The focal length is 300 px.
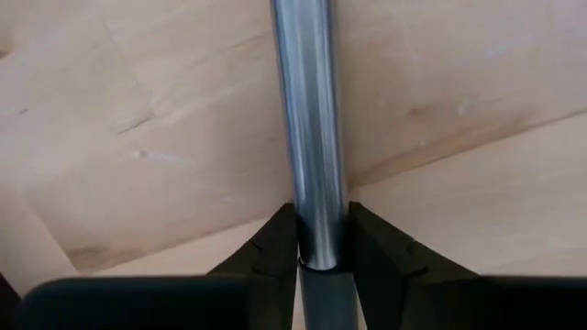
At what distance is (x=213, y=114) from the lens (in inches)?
3.82

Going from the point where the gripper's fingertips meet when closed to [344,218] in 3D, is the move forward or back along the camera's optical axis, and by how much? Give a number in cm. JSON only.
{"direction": "back", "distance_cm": 1.9}

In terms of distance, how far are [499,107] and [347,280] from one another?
6.8cm

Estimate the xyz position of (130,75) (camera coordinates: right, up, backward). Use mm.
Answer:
(-54, 30, -96)

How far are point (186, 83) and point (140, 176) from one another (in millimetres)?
41

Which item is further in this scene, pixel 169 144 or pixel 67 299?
pixel 169 144

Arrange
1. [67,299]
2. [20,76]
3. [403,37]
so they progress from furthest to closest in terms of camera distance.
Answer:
[20,76], [403,37], [67,299]

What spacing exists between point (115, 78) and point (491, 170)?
0.12 metres

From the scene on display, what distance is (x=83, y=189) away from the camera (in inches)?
4.57

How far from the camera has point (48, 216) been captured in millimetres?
124

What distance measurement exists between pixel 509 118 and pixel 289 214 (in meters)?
0.07

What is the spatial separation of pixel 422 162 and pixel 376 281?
1.58 inches

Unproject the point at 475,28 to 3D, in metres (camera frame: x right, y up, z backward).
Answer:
(0.047, 0.037, -0.078)

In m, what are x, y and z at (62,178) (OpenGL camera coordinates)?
(-0.092, -0.004, -0.116)

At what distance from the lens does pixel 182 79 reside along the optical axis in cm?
9.4

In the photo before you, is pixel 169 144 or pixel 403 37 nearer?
pixel 403 37

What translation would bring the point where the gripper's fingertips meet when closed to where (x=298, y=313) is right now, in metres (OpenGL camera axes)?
(-0.009, -0.041, -0.011)

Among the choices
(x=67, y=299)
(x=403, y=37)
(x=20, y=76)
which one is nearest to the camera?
(x=67, y=299)

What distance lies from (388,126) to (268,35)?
0.04m

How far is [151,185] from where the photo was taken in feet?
0.36

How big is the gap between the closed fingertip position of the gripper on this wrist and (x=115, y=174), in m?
0.08

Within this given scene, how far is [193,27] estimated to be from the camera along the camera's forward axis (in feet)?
0.29

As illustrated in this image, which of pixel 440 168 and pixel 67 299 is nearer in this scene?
pixel 67 299

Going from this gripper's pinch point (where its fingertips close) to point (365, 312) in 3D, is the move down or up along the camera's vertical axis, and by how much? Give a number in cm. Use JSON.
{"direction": "down", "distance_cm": 2.2}

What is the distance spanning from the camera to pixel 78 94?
0.10 metres

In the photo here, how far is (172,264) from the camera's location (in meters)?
0.12

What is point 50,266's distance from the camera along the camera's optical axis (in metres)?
0.14
